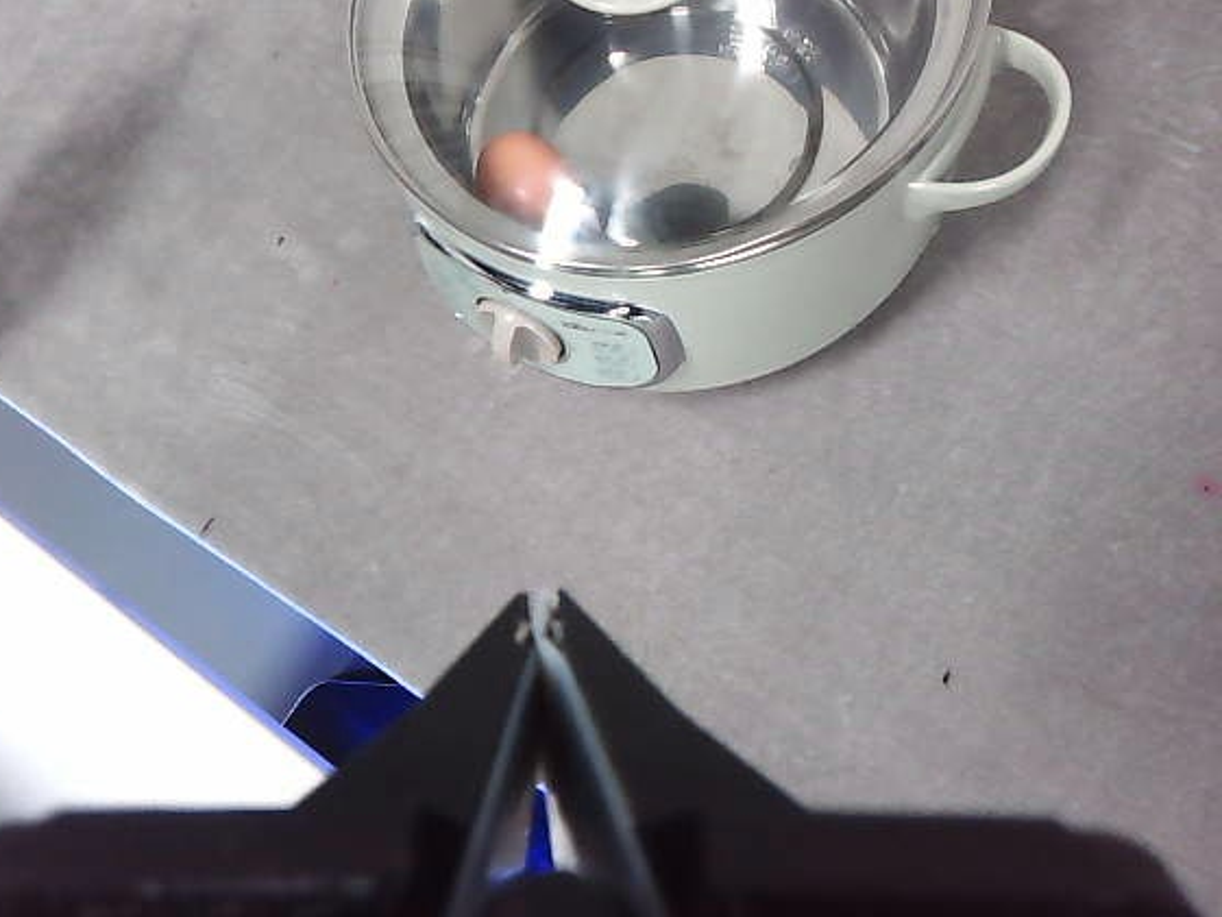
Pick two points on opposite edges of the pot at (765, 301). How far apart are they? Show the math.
Physical span ≈ 24.2 cm
Edges: (377, 151), (1057, 151)
Span in pixels = 1057 − 377 = 680 px
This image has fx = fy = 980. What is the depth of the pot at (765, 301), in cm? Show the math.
Depth = focal length × physical span ÷ span in pixels = 980 × 24.2 ÷ 680 = 34.9 cm
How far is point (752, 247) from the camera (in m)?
0.33
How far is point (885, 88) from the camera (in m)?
0.40
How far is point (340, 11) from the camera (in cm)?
57.6
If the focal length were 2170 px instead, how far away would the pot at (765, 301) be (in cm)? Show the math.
Depth = focal length × physical span ÷ span in pixels = 2170 × 24.2 ÷ 680 = 77.2 cm
